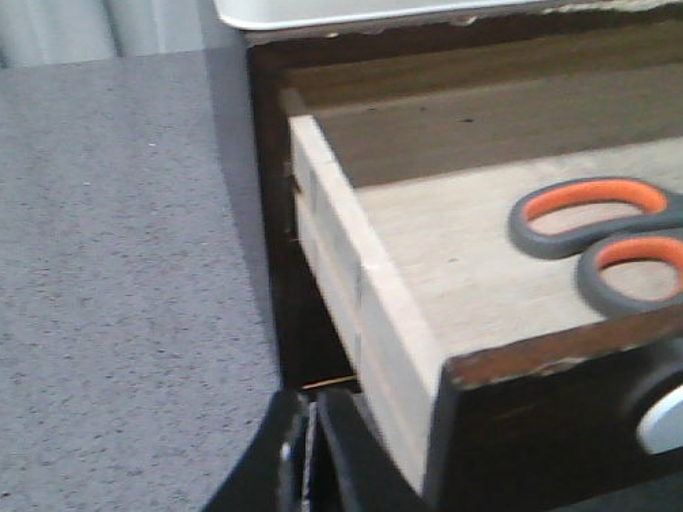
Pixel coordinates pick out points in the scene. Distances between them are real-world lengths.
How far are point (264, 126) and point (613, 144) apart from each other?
190mm

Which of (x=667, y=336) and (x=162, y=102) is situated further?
(x=162, y=102)

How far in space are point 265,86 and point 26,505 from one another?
0.239m

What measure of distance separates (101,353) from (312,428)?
0.331m

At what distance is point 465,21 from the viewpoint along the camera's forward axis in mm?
256

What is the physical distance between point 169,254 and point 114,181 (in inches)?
4.42

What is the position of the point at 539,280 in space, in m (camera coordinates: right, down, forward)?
(0.081, 0.010, 0.280)

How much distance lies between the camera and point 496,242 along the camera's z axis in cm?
29.6

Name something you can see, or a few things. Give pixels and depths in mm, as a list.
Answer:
- scissors [581,238]: 287 mm
- drawer [351,291]: 227 mm

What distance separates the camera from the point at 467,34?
0.258 m

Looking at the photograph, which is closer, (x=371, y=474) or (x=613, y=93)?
(x=371, y=474)

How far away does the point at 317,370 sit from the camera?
36.1cm

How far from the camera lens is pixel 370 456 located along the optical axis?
0.089 metres

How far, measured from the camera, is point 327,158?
247mm

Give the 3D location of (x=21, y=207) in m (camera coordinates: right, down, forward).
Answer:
(-0.251, -0.038, 0.516)

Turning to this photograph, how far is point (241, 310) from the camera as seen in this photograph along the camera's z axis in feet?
1.415

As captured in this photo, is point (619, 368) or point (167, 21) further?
point (167, 21)

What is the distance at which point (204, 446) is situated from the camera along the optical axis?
1.160 feet
